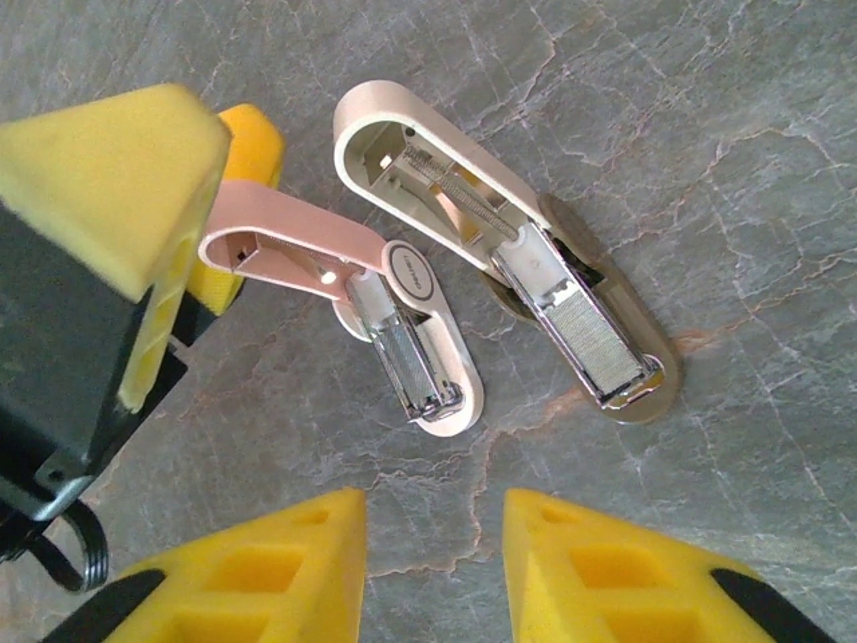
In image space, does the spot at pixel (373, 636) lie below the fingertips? yes
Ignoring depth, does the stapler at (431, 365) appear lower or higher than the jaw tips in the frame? higher
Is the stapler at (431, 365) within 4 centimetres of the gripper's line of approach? yes
